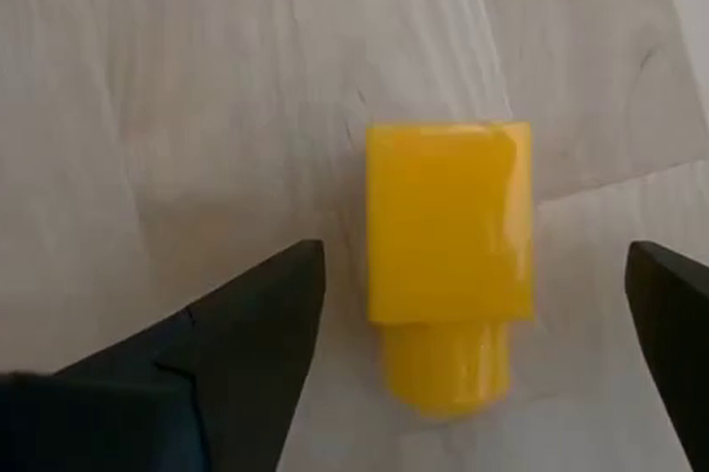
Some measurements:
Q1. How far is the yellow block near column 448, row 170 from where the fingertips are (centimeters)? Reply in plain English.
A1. From the end effector fingertips to the yellow block near column 448, row 170 it is 1.9 centimeters.

